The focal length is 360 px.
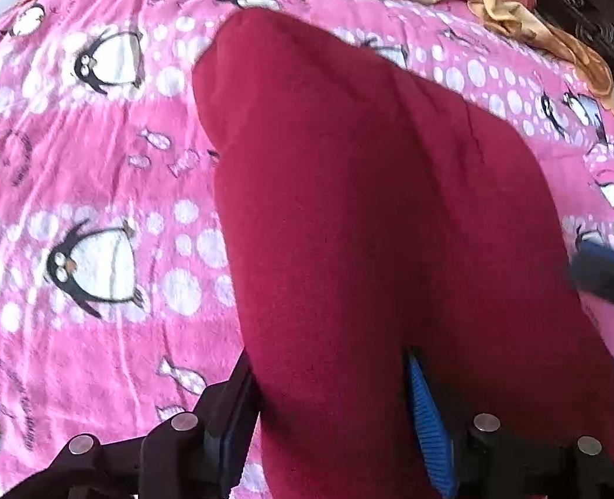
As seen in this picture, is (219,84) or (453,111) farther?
(453,111)

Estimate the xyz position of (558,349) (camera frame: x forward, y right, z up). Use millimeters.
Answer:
(125, 109, -43)

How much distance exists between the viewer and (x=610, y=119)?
1.464 ft

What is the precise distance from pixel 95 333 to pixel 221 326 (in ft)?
0.21

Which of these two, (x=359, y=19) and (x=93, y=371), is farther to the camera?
(x=359, y=19)

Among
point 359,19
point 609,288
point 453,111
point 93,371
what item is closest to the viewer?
point 609,288

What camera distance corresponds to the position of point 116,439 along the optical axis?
13.1 cm

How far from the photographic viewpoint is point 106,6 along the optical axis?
0.19 m

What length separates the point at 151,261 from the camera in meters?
0.17

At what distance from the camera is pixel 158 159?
0.20 m

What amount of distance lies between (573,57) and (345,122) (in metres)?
0.60

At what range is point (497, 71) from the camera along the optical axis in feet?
0.83

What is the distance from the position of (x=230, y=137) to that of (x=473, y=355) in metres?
0.12

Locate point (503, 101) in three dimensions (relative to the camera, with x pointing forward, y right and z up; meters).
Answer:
(0.257, 0.165, 0.130)

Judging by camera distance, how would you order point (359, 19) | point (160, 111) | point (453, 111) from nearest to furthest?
point (453, 111)
point (160, 111)
point (359, 19)

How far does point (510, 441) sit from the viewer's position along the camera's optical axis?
0.210 ft

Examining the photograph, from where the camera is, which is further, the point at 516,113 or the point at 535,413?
the point at 516,113

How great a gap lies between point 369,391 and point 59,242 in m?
0.17

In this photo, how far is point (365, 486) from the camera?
0.08 meters

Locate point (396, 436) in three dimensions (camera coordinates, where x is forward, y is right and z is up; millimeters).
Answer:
(89, 25, -52)

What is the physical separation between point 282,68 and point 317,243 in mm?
72

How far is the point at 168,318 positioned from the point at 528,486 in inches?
6.25

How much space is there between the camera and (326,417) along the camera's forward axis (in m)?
0.09
